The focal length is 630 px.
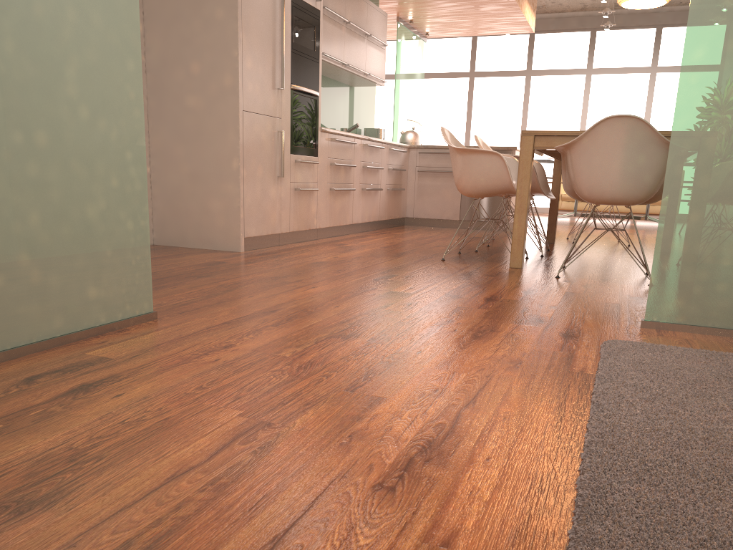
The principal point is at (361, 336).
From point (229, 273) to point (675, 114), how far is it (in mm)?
2127

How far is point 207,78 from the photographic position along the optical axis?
4.04m

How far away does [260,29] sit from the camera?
13.5ft

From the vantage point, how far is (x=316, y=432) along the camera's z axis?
4.18 feet

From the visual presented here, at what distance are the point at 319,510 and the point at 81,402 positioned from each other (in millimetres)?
706

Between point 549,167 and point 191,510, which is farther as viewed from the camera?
point 549,167

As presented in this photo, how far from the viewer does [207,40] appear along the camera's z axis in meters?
3.98

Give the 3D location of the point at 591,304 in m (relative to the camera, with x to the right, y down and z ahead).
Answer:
(1.01, -0.14, 2.79)

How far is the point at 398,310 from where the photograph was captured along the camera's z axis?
2502mm

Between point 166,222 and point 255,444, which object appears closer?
point 255,444

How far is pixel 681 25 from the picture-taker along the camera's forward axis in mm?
10229

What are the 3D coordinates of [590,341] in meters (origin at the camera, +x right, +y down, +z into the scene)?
(0.76, 0.02, 2.11)

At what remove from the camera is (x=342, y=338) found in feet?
6.66

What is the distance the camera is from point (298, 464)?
1.13 metres

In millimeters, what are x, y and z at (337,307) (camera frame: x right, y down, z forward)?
(-97, -115, 2516)

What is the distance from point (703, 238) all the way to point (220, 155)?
9.74 ft

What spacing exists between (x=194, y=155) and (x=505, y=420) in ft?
11.3

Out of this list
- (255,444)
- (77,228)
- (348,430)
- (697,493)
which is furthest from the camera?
(77,228)

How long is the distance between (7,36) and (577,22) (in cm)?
1122

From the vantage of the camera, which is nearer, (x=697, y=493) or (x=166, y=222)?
(x=697, y=493)

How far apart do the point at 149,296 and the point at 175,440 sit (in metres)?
1.09

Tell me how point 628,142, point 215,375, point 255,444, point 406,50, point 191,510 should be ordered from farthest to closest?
point 406,50
point 628,142
point 215,375
point 255,444
point 191,510

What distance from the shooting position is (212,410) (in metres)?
1.37
